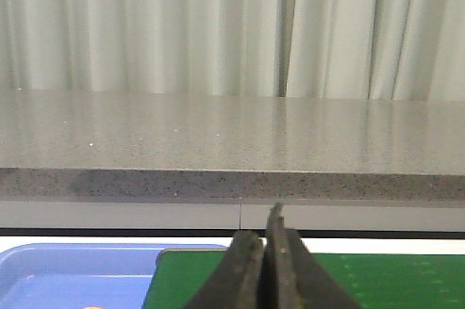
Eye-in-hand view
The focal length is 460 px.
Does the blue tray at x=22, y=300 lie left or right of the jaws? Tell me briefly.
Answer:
Left!
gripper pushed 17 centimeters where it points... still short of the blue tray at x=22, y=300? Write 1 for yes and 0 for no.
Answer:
1
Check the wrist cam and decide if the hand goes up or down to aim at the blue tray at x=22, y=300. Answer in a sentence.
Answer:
Head down to aim at the blue tray at x=22, y=300.
